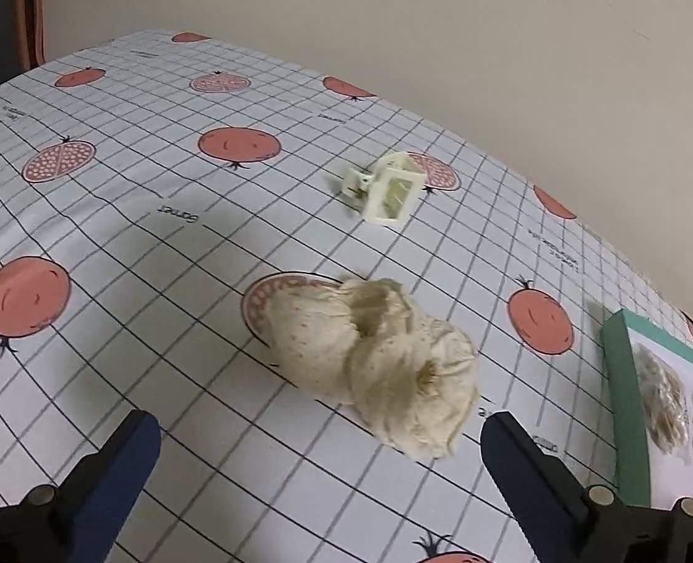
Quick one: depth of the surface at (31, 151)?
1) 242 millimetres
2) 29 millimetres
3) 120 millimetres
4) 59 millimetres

1

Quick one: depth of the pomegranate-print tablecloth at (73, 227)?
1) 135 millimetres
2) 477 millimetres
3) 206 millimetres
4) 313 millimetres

3

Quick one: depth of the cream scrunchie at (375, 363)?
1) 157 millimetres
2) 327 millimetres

1

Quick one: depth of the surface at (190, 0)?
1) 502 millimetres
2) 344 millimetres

1

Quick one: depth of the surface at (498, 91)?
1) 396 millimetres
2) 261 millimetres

1

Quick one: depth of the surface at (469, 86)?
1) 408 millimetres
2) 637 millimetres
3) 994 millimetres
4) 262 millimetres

1

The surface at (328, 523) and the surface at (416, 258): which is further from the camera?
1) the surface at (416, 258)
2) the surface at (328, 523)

1

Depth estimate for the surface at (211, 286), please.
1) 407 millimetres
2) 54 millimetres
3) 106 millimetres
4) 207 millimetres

4

